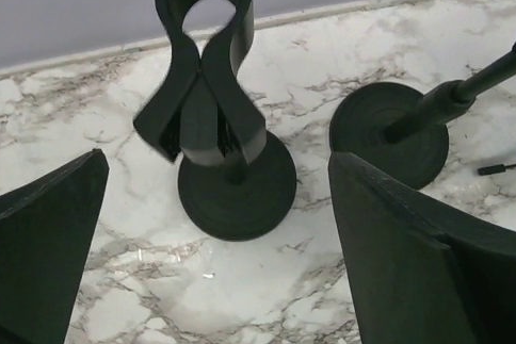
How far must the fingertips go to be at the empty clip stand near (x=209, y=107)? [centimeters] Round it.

3 cm

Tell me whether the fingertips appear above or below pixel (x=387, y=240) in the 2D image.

above

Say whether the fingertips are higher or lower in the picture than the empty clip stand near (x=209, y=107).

lower

